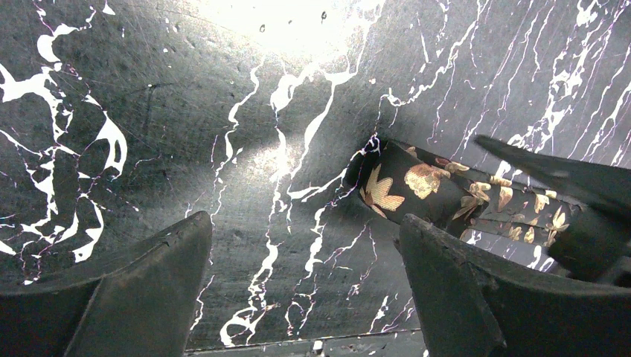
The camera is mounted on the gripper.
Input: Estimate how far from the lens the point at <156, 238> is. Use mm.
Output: 106
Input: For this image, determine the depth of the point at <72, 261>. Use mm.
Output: 165
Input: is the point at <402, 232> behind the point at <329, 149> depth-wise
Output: No
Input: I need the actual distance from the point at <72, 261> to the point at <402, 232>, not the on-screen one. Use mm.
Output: 168
